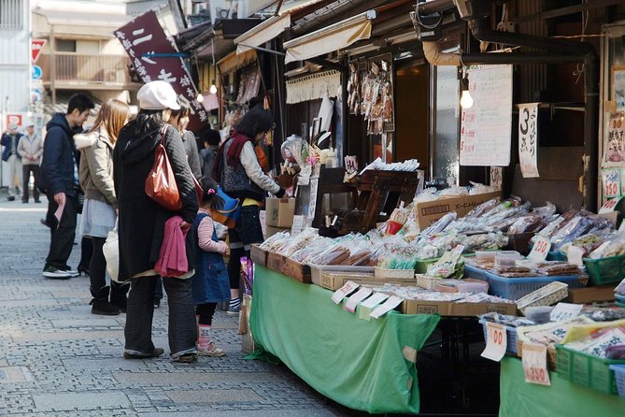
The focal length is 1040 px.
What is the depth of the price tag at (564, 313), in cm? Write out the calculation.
Endpoints: (550, 311), (580, 313)
Real size ~ 15.0 cm
Size in pixels = sqrt((580 - 550)**2 + (313 - 311)**2) = 30 px
Depth = focal length * real size / size in pixels = 1040 * 15.0 / 30 = 520.0 cm
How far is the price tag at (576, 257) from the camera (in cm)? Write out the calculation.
Endpoints: (577, 246), (577, 266)
Real size ~ 11.6 cm
Size in pixels = 266 - 246 = 20 px
Depth = focal length * real size / size in pixels = 1040 * 11.6 / 20 = 603.2 cm
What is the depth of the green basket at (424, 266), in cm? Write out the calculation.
Endpoints: (415, 263), (437, 261)
Real size ~ 14.3 cm
Size in pixels = sqrt((437 - 415)**2 + (263 - 261)**2) = 22 px
Depth = focal length * real size / size in pixels = 1040 * 14.3 / 22 = 676.0 cm
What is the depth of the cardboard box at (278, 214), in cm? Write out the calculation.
Endpoints: (284, 197), (284, 228)
Real size ~ 30.1 cm
Size in pixels = 228 - 197 = 31 px
Depth = focal length * real size / size in pixels = 1040 * 30.1 / 31 = 1009.8 cm
